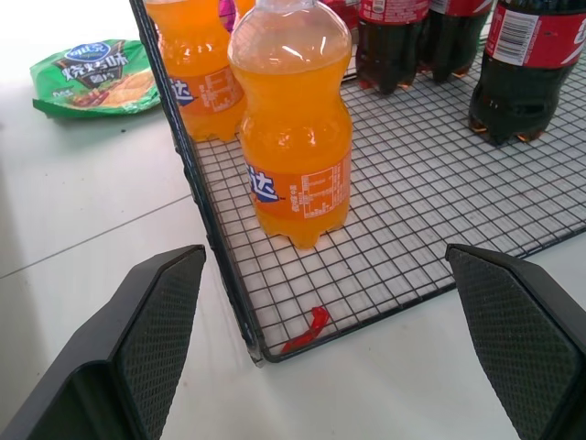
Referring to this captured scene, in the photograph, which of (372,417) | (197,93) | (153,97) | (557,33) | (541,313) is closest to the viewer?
(541,313)

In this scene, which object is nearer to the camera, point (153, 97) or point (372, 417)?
point (372, 417)

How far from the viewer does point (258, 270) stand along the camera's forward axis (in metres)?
0.23

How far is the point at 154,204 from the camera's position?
275 millimetres

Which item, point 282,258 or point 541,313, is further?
point 282,258

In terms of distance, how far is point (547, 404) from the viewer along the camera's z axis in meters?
0.06

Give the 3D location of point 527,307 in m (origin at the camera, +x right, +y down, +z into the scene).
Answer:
(0.045, 0.017, 0.069)

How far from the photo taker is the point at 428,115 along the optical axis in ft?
1.07

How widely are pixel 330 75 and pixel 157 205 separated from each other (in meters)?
0.17

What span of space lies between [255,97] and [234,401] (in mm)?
145

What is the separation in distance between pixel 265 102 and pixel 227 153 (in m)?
0.15

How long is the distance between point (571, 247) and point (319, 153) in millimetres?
164

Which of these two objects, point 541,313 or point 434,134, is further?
point 434,134

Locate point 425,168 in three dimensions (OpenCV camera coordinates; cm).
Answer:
(10.1, -4.1, 27.7)

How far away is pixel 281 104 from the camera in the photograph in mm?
167

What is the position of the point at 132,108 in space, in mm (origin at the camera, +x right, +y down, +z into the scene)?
(-153, -108, 345)

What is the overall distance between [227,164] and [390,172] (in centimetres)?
13.3

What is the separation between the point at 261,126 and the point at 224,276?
88mm

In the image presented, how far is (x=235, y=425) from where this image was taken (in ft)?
0.54

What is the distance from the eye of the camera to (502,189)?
25.4 cm

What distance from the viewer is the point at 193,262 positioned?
9.6 cm

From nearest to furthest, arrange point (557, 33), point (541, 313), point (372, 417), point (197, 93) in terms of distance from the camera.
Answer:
point (541, 313) → point (372, 417) → point (557, 33) → point (197, 93)

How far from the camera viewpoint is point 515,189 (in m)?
0.25
